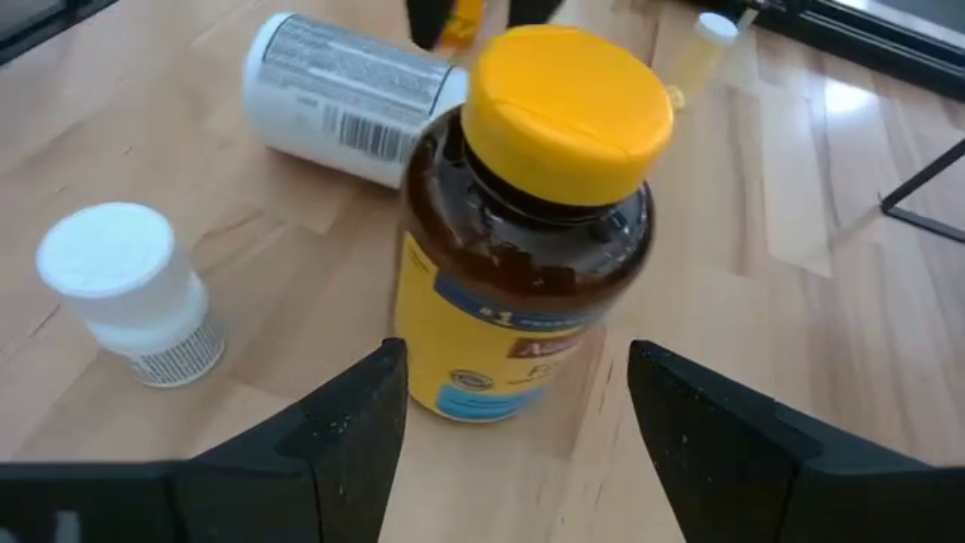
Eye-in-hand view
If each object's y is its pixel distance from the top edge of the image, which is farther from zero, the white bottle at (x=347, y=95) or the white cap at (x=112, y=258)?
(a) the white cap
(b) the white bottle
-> a
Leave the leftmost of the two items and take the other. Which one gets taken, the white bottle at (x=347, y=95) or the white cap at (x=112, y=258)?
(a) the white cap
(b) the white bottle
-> b
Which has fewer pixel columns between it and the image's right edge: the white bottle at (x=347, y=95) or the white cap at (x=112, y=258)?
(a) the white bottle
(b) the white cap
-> a
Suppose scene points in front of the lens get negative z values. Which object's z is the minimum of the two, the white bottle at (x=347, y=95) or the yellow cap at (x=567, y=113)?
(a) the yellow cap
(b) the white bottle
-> b
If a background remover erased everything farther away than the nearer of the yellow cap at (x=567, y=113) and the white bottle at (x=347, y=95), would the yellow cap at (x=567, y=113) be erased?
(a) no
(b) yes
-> a
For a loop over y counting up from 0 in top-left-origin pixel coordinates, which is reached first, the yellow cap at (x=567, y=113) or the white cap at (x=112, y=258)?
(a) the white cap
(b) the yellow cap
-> b
